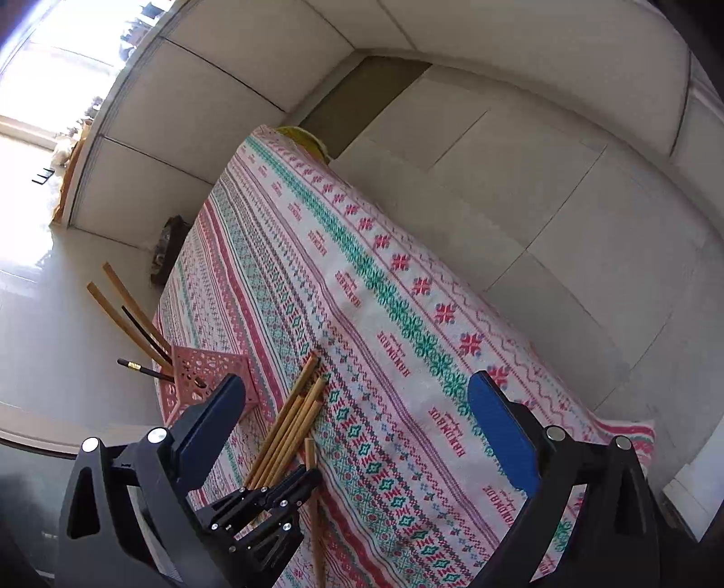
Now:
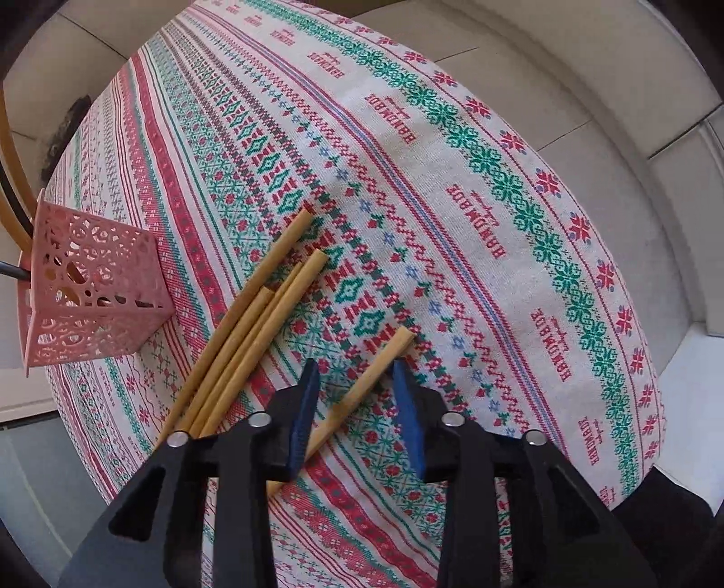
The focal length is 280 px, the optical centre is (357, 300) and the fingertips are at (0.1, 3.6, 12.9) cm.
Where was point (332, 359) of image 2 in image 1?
[329, 432]
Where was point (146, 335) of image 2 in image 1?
[244, 414]
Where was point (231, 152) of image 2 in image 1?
[278, 311]
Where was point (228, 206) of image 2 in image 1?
[281, 346]
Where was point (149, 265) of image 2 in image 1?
[243, 376]
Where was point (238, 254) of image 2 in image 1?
[286, 375]
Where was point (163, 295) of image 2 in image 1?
[252, 392]
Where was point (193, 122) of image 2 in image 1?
[257, 283]
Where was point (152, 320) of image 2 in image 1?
[246, 406]
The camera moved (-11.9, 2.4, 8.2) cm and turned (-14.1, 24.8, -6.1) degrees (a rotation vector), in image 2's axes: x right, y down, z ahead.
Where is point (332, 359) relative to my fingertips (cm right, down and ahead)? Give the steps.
In image 1: (329, 432)
Lens distortion: small
Corrected for the turn = (329, 432) rotated by (14.1, -24.8, 6.1) degrees = (188, 357)
Disparity in x = 188 − 332 = -144 px
Pixels from centre = 188 − 357 = -169 px
Depth = (focal length × move right − pixels from centre × move ahead) ÷ disparity = (280 × (-11.9) − (-169) × 8.2) ÷ (-144) = (-3332 − (-1385.8)) ÷ (-144) = -1946.2 ÷ (-144) = 13.5 cm
Right of the camera = (x − centre x) × depth ÷ focal length = (332 − 357) × 13.5 ÷ 280 = -1.2 cm
Down from the camera = (y − centre y) × depth ÷ focal length = (359 − 300) × 13.5 ÷ 280 = 2.8 cm
Offset = (right, down, depth) − fingertips = (-1.2, 2.8, 13.5) − (0.1, 3.6, 12.9) = (-1.3, -0.8, 0.6) cm
If I closed now, would that point be between the fingertips? maybe
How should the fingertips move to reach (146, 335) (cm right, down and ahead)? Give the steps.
In image 1: (244, 414)
Lens distortion: too large to triangulate
Estimated depth ≈ 14.4 cm
Right of the camera ≈ -13.8 cm
Down from the camera ≈ 2.4 cm
Offset = (right, down, depth) − fingertips = (-13.8, 2.4, 14.4) − (0.1, 3.6, 12.9) = (-13.9, -1.2, 1.5) cm
If I closed now, would that point be between the fingertips? no
